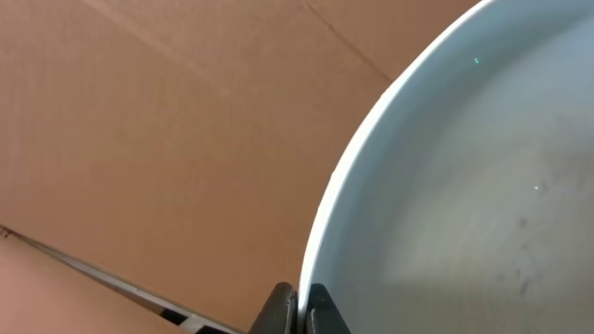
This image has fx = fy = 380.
the spot at pixel <394, 75> z-depth (mm) ... 443
farther target (the spot at pixel <440, 250>, the spot at pixel <128, 214>) ... spot at pixel <128, 214>
the spot at pixel <398, 314> observed depth (mm) ... 113
the spot at pixel <364, 297> depth (mm) ... 107
